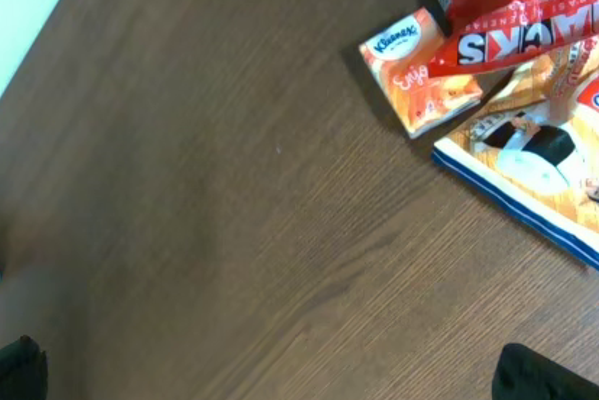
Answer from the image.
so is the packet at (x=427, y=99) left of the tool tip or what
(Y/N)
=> N
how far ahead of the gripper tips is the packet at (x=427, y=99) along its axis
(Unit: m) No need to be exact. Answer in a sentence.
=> Ignoring sideways offset, the packet at (x=427, y=99) is ahead of the fingertips along the approach axis by 0.24 metres.
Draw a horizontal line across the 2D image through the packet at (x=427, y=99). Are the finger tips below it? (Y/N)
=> Y.
